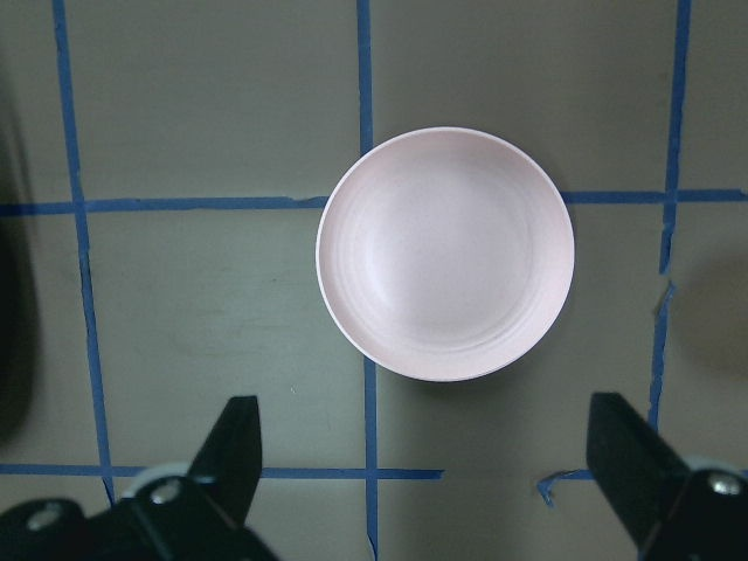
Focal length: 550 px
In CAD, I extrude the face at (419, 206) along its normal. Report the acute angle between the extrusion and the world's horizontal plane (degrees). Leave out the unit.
88
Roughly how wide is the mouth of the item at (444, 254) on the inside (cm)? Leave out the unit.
18.7
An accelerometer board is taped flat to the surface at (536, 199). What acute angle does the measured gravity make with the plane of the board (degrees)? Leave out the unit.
48
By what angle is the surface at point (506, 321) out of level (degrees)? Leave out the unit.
21
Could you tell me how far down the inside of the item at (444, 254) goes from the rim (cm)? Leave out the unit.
2.3
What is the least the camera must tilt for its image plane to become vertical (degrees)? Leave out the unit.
80
